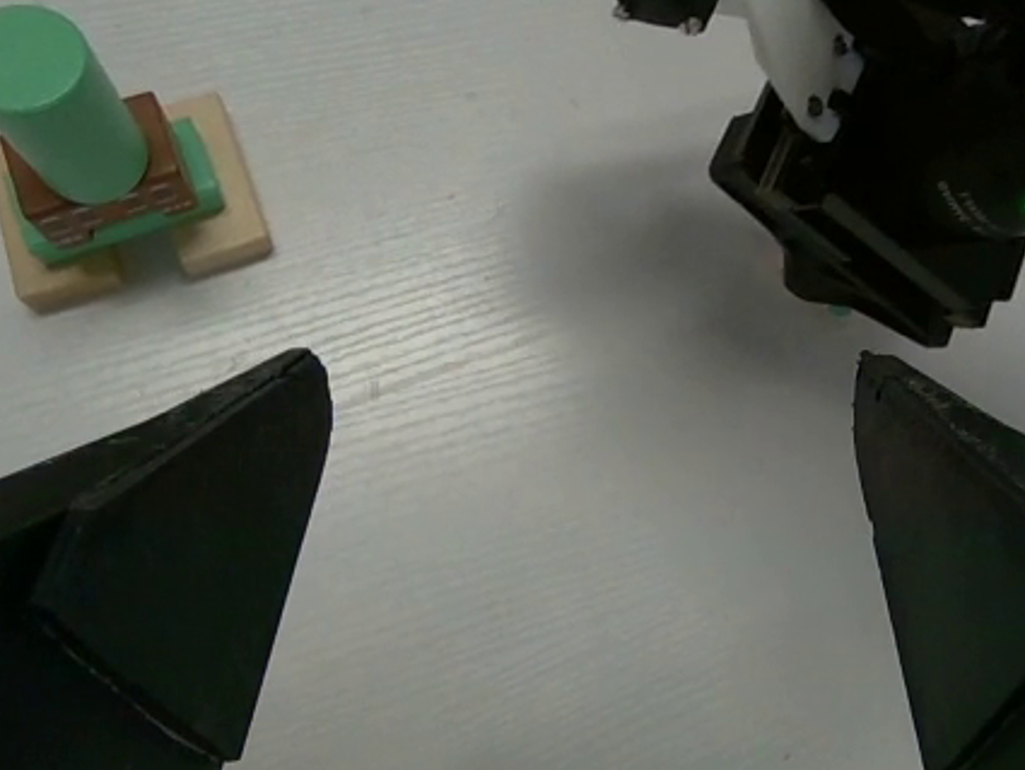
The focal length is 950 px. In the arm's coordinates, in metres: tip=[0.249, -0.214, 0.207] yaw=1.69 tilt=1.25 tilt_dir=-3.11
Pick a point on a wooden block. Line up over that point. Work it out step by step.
Wooden block: at (230, 240)
Going straight down, the gripper lands at: (467, 508)
Error right in the image ≈ -0.087 m
Error up in the image ≈ 0.086 m
Image right, in the arm's axes = (cos(yaw), sin(yaw)) = (cos(1.69), sin(1.69)) = (-0.119, 0.993)
Image up, in the arm's axes = (-sin(yaw), cos(yaw)) = (-0.993, -0.119)
Move = error right · image right + error up · image up = -0.087 · (-0.119, 0.993) + 0.086 · (-0.993, -0.119) = (-0.075, -0.097) m
New position = tip + move = (0.249, -0.214) + (-0.075, -0.097) = (0.174, -0.311) m
Length of the move = √((-0.075)² + (-0.097)²) = 0.123 m
Already lined up (within 0.02 m)? 0.123 ≥ 0.02, so no
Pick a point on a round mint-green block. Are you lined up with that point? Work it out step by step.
Round mint-green block: at (25, 66)
Going straight down, the gripper lands at: (467, 508)
Error right in the image ≈ -0.121 m
Error up in the image ≈ 0.086 m
Image right, in the arm's axes = (cos(yaw), sin(yaw)) = (cos(1.69), sin(1.69)) = (-0.119, 0.993)
Image up, in the arm's axes = (-sin(yaw), cos(yaw)) = (-0.993, -0.119)
Move = error right · image right + error up · image up = -0.121 · (-0.119, 0.993) + 0.086 · (-0.993, -0.119) = (-0.071, -0.130) m
New position = tip + move = (0.249, -0.214) + (-0.071, -0.130) = (0.178, -0.344) m
Length of the move = √((-0.071)² + (-0.130)²) = 0.148 m
Lined up (within 0.02 m)? 0.148 ≥ 0.02, so no
